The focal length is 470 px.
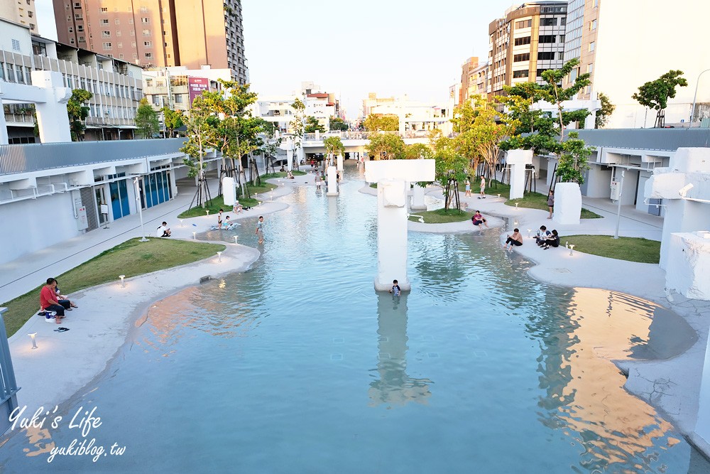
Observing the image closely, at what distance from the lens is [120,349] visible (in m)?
15.5

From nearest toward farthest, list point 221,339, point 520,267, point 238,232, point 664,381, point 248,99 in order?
point 664,381 < point 221,339 < point 520,267 < point 238,232 < point 248,99

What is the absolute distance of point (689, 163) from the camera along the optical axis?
1798 centimetres

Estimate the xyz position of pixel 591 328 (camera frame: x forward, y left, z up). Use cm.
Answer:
(1639, -823, -318)

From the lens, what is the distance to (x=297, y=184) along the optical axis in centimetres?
6278

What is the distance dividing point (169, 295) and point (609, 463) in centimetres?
1706

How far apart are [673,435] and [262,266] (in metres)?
18.5

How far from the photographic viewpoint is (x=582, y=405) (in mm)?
12109

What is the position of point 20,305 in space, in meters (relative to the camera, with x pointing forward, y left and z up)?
(18.44, 13.06, -2.66)

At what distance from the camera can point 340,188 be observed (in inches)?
2301

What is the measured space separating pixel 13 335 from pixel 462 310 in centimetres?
1574

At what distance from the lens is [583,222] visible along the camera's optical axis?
105 feet

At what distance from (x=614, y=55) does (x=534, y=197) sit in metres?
24.0

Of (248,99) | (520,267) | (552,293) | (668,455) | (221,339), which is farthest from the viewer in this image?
(248,99)

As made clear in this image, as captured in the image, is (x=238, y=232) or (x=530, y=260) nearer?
(x=530, y=260)

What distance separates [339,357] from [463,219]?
74.3ft

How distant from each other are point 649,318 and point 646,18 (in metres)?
47.5

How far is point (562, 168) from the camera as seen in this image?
33.0 metres

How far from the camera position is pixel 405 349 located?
1553cm

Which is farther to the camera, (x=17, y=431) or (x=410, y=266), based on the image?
(x=410, y=266)

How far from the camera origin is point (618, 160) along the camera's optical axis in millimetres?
36688

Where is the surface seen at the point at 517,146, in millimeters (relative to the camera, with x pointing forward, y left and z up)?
(41969, -14499, 8023)
